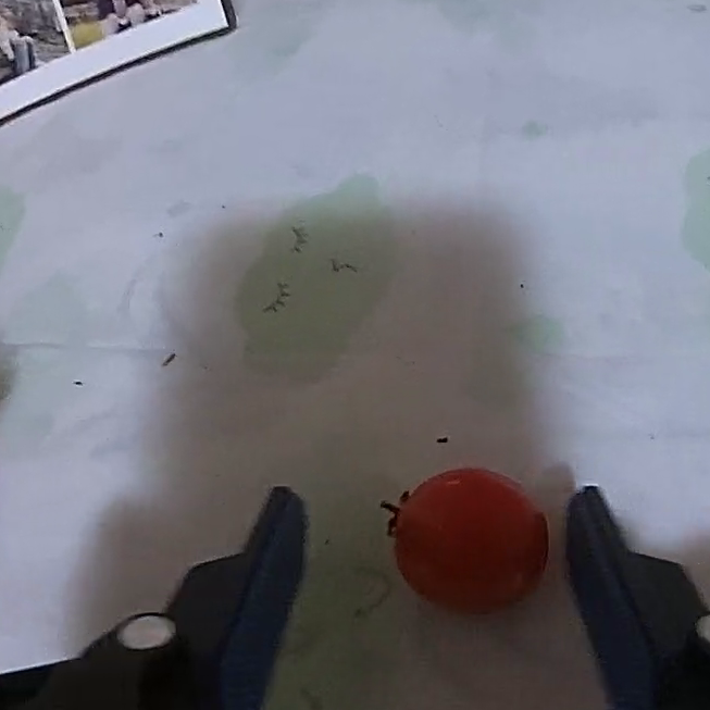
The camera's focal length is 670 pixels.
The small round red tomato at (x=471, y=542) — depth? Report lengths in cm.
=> I'd estimate 11 centimetres.
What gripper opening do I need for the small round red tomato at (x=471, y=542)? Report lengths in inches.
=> I'd put it at 1 inch.
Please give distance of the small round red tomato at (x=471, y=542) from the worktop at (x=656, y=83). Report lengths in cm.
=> They're about 18 centimetres apart.
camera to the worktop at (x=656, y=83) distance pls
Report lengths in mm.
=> The worktop at (x=656, y=83) sits about 212 millimetres away.
